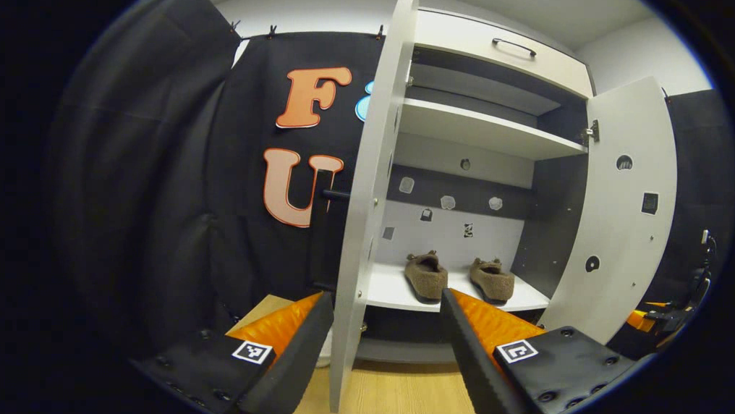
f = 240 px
Need depth of the shoe cabinet at (x=495, y=136) from the camera.
Answer:
roughly 53.9 cm
Range to the point at (x=547, y=276)?
Answer:
roughly 52.1 cm
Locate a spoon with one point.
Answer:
I don't see a spoon.
camera to the point at (x=451, y=32) distance pls
Answer:
roughly 40.3 cm
